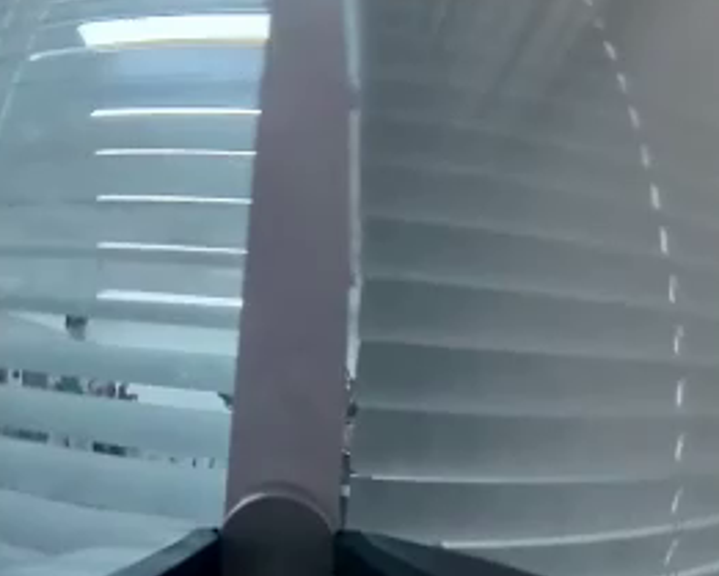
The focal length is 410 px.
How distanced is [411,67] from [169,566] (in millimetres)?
213

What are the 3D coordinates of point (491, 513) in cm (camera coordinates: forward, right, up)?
(14.1, 5.1, -8.1)

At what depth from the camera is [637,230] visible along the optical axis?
7.47 inches

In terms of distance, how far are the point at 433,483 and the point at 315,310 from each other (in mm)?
80

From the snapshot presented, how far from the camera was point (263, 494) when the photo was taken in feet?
0.307

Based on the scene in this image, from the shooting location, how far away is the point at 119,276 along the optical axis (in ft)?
0.500

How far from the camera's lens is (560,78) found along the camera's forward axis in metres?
0.209

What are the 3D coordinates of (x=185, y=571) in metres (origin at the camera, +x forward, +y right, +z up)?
(0.073, -0.036, -0.062)

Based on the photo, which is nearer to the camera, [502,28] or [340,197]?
[340,197]

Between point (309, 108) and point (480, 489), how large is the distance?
14.4 centimetres

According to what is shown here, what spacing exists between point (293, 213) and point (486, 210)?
9.3 centimetres

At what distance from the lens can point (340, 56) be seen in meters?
0.135

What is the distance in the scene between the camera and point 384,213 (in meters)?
0.167

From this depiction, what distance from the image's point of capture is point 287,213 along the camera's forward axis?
118mm

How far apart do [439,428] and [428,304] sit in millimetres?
46

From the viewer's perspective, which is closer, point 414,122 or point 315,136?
point 315,136

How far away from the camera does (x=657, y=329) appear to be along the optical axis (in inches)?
6.97

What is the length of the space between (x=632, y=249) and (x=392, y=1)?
0.169 meters

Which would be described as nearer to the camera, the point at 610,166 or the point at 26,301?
the point at 26,301

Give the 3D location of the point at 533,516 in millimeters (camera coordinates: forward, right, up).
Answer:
(143, 68, -84)

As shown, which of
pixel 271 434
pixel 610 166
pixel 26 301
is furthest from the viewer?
pixel 610 166

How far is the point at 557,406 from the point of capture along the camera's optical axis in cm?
15.9

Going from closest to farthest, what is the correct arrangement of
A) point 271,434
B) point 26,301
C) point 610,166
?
point 271,434
point 26,301
point 610,166
